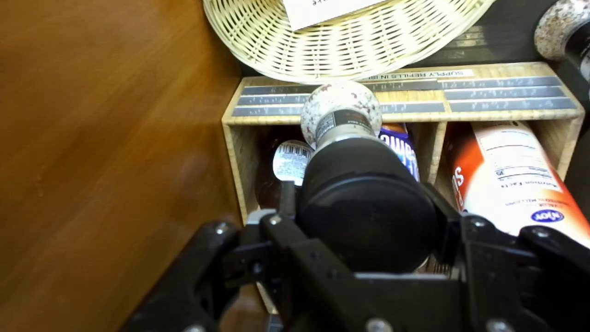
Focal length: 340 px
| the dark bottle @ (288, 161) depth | 0.352m. |
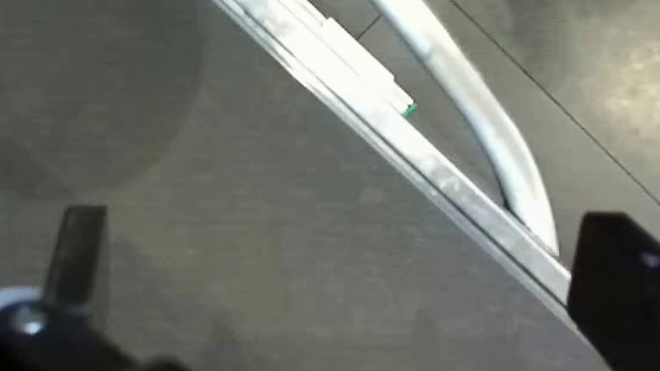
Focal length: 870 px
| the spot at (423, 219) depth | 0.441m. |
